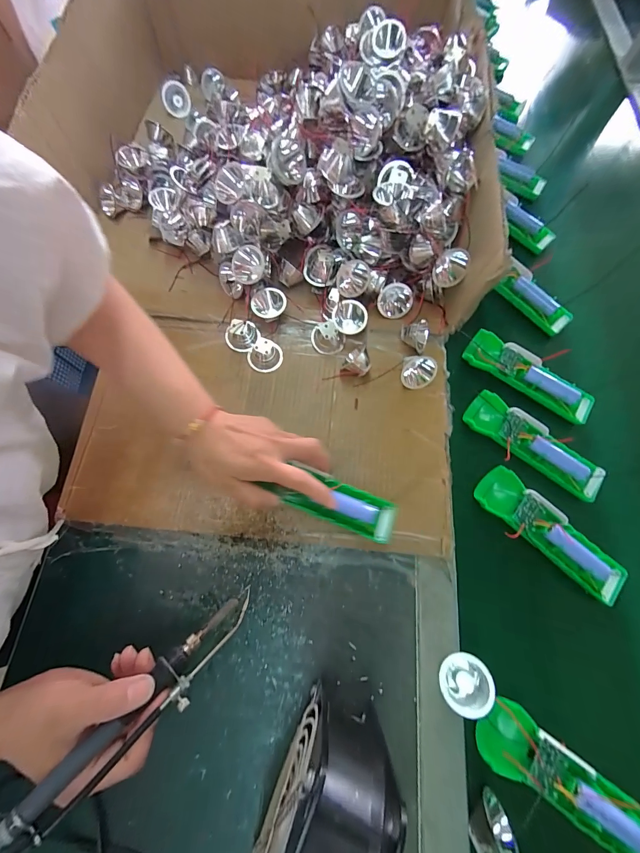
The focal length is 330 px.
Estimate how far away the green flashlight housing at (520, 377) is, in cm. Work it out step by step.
Edge pixels: (469, 341), (591, 411)
True size ≈ 17.5 cm
Apparent size = √((591 - 469)² + (411 - 341)²) = 141 px
Distance = focal length × true size / apparent size = 330 × 17.5 / 141 = 41.0 cm
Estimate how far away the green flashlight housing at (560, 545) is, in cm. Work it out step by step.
Edge pixels: (481, 479), (619, 593)
True size ≈ 18.9 cm
Apparent size = √((619 - 481)² + (593 - 479)²) = 179 px
Distance = focal length × true size / apparent size = 330 × 18.9 / 179 = 34.8 cm
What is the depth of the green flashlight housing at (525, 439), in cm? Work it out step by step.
Edge pixels: (469, 403), (601, 486)
True size ≈ 17.9 cm
Apparent size = √((601 - 469)² + (486 - 403)²) = 156 px
Distance = focal length × true size / apparent size = 330 × 17.9 / 156 = 37.9 cm
